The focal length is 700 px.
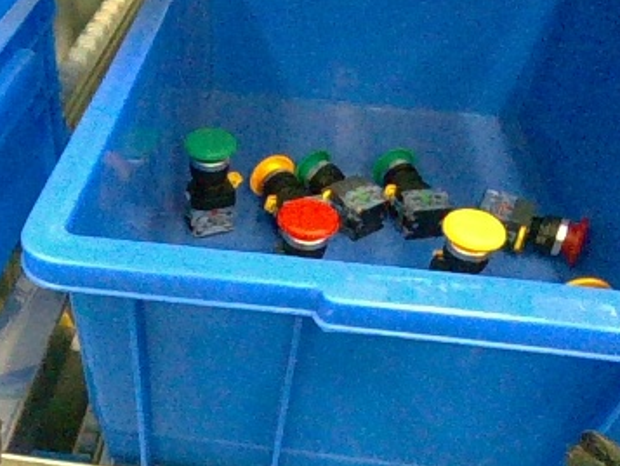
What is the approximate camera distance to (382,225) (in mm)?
573

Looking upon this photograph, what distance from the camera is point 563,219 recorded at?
0.562 metres

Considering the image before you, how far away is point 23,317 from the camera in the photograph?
39.6cm

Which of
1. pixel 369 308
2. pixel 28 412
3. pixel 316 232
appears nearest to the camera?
pixel 369 308

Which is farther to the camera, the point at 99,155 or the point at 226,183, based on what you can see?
the point at 226,183

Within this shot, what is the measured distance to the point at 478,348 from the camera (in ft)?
0.917

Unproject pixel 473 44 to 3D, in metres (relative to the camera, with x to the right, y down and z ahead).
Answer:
(0.152, -0.178, 0.696)

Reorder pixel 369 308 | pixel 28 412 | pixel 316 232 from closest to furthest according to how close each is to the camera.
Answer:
pixel 369 308 < pixel 28 412 < pixel 316 232

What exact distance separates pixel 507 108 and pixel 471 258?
28.8cm

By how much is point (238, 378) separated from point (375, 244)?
25.8cm

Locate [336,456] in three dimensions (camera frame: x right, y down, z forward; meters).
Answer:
(0.013, 0.113, 0.348)

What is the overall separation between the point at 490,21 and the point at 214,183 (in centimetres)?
32.2

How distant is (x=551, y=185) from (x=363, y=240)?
0.626 feet

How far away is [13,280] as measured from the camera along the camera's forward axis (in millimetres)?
454

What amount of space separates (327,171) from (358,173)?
0.126 ft

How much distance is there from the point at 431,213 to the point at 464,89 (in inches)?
8.15

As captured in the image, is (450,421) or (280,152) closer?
(450,421)

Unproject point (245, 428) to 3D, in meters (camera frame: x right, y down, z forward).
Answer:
(-0.032, 0.097, 0.339)

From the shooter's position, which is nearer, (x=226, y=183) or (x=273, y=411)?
(x=273, y=411)

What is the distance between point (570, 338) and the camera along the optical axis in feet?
0.837

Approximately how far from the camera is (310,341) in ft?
0.944

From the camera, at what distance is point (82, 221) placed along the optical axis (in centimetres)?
29.7

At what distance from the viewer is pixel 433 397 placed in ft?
1.012
